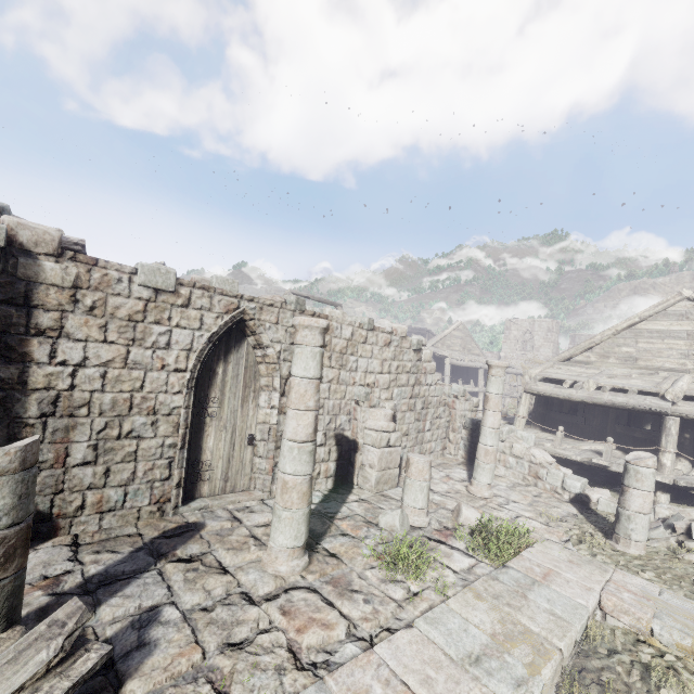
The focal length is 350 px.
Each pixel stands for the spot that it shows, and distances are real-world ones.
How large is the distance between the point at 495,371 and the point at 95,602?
986 cm

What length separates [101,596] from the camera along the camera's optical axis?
4.49 m

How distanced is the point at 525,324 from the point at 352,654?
46931mm

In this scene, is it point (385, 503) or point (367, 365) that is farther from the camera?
point (367, 365)

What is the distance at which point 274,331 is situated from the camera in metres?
8.05

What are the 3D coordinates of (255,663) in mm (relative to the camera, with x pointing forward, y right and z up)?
(3705, -978, -3375)

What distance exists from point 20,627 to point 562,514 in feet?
36.8

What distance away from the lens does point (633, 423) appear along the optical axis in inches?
658

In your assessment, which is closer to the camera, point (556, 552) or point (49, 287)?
point (49, 287)

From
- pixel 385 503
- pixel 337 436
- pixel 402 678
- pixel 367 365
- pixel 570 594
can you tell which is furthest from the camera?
pixel 367 365

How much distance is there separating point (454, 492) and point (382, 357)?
4.52m

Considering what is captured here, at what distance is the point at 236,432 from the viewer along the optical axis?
780 cm

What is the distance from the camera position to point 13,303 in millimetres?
5070

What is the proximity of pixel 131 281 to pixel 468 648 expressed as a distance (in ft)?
23.5

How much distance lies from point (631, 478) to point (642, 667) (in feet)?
13.7

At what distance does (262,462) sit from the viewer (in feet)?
26.3

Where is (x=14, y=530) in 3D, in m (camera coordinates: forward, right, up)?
(3.33, -3.19, -1.76)

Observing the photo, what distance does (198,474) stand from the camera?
24.0ft

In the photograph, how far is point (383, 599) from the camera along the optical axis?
5012mm

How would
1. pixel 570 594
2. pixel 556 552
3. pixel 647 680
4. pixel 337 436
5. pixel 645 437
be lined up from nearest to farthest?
pixel 647 680, pixel 570 594, pixel 556 552, pixel 337 436, pixel 645 437

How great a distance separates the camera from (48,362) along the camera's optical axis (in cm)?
538

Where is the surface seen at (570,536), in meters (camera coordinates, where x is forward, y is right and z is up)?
(8.30, 5.36, -4.53)
